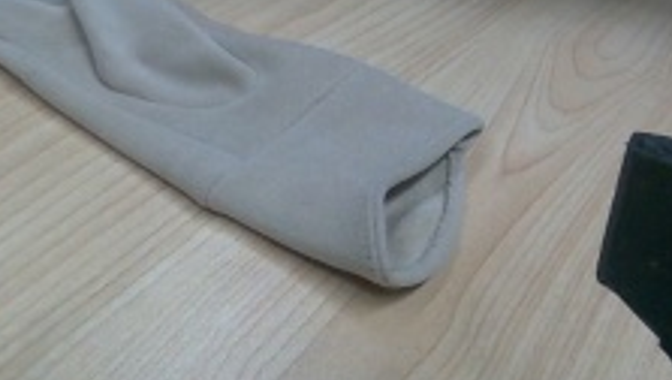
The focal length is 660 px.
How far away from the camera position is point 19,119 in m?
0.211

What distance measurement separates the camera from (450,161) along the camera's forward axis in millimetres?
218

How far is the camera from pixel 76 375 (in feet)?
0.469

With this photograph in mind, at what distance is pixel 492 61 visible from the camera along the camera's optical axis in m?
0.271

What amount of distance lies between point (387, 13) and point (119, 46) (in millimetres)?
125

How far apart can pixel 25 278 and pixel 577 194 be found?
16.1cm

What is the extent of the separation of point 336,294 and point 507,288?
4.5 centimetres

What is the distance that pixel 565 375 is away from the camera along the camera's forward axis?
0.534 feet

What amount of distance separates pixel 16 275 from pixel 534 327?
130mm

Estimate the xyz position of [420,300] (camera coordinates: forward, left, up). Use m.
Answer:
(0.174, -0.020, -0.027)

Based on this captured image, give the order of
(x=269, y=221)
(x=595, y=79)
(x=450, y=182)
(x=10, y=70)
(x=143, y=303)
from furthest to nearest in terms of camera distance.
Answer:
(x=595, y=79) > (x=10, y=70) > (x=450, y=182) > (x=269, y=221) > (x=143, y=303)

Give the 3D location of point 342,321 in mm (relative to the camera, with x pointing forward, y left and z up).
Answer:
(165, -1, -32)

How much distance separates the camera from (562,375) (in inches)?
6.40

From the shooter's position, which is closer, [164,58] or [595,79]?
[164,58]

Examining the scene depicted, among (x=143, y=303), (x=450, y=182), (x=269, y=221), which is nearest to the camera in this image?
(x=143, y=303)

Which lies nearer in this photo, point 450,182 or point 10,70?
point 450,182

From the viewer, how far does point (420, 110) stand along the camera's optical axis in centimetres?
23.9

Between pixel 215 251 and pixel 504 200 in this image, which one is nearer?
pixel 215 251

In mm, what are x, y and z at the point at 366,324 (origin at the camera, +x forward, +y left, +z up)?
(166, -6, -32)

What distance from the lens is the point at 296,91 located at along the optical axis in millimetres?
241

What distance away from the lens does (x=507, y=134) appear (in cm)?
23.4

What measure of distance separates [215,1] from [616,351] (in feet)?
0.702
